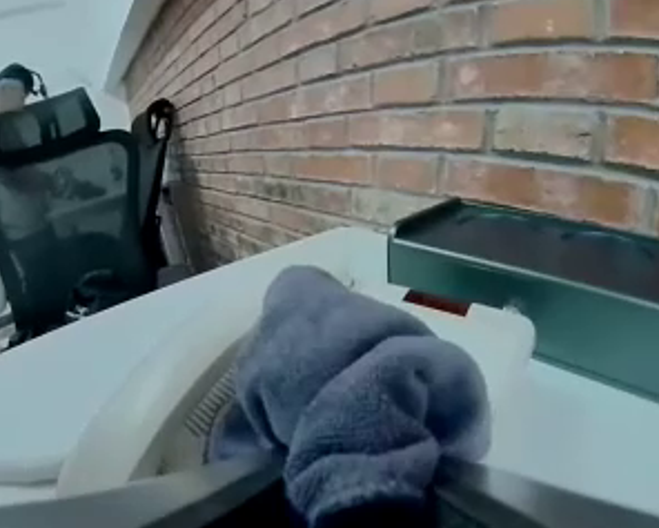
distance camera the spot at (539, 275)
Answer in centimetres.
Its depth is about 20.9 centimetres.

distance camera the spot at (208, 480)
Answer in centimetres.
Its depth is about 7.6 centimetres.

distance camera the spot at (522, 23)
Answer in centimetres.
Its depth is about 27.7 centimetres.

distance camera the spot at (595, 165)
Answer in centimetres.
Its depth is about 26.8 centimetres.

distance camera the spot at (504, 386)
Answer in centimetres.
Its depth is about 12.9 centimetres.

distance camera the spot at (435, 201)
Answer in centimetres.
Its depth is about 43.8 centimetres.

